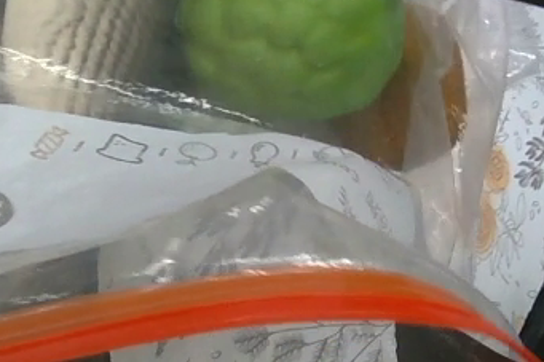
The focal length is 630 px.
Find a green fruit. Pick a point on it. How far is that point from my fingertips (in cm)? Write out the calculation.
Where the fingertips would meet: at (248, 319), depth: about 14.9 cm
Green fruit: at (292, 23), depth: about 18.2 cm
Ahead = object depth - fingertip depth = 18.2 - 14.9 = 3.3 cm
Right of the fingertips: about 1.3 cm
Down from the fingertips: about -8.2 cm
Straight-line distance = sqrt(ahead^2 + right^2 + down^2) = sqrt(3.3^2 + 1.3^2 + (-8.2)^2) = 8.9 cm
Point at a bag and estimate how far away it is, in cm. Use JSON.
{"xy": [5, 142], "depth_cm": 16.5}
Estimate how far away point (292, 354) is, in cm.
23.3
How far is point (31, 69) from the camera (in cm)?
17.9
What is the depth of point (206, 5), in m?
0.187
